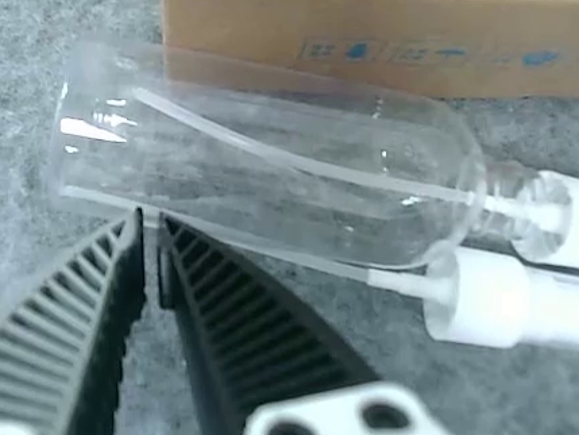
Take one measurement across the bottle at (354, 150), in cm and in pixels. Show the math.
Actual size ≈ 4.5 cm
Edge pixels: (333, 260), (367, 85)
Size in pixels = √((367 − 333)² + (260 − 85)²) = 178 px
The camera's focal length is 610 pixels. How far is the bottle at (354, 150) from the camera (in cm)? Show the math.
Depth = focal length × actual size / size in pixels = 610 × 4.5 / 178 = 15.4 cm
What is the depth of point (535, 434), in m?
0.147
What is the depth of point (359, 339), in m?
0.153
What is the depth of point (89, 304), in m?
0.104
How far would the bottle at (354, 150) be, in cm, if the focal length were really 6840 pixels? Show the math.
Depth = focal length × actual size / size in pixels = 6840 × 4.5 / 178 = 172.9 cm
